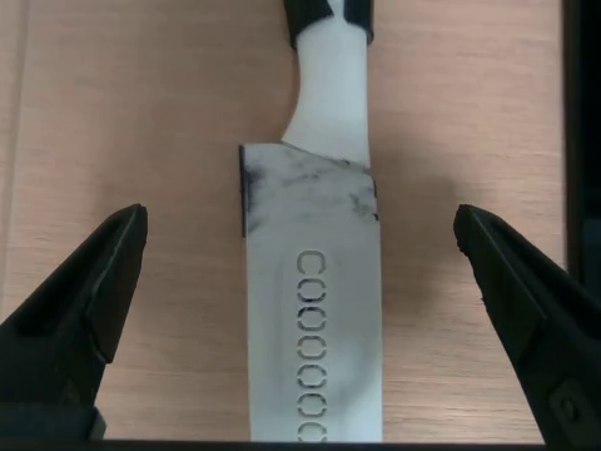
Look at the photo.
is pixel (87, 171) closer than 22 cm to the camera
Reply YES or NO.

YES

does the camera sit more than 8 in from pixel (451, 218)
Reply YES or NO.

NO

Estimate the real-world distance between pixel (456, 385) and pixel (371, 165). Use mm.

Approximately 84 mm.

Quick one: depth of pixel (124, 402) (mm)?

The camera is 137 mm from pixel (124, 402).

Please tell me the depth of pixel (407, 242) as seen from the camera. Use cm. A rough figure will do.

About 15 cm.

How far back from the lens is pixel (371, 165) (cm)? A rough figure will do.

Somewhere near 15 cm.

